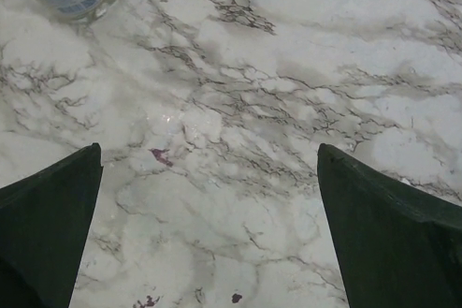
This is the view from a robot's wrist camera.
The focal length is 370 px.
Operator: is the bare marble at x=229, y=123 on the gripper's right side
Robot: yep
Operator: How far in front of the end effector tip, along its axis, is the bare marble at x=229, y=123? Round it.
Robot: Moving straight along its axis, the tool tip reaches the level of the bare marble at x=229, y=123 after 14 centimetres.
